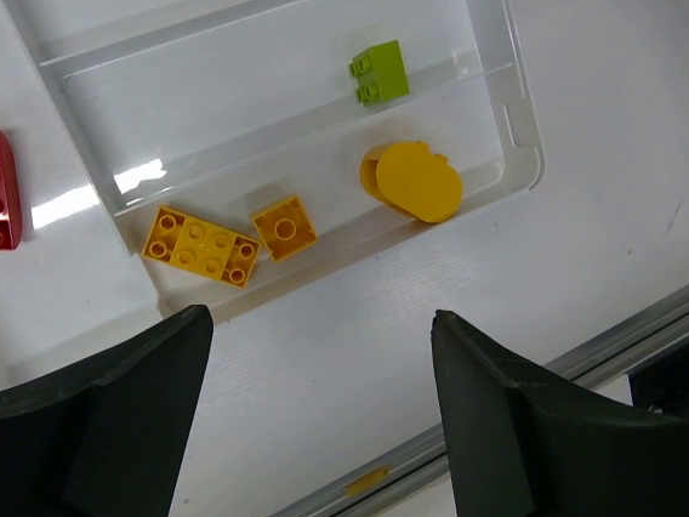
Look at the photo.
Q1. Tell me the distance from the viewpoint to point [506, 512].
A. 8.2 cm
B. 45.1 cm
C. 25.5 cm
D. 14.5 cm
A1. A. 8.2 cm

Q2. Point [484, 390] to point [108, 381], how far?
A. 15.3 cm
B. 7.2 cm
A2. B. 7.2 cm

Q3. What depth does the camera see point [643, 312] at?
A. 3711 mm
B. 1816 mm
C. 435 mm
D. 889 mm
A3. C. 435 mm

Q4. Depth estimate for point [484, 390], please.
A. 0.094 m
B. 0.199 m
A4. A. 0.094 m

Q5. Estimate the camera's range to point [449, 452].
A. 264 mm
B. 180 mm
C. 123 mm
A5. C. 123 mm

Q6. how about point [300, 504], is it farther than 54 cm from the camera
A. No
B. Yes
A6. A. No

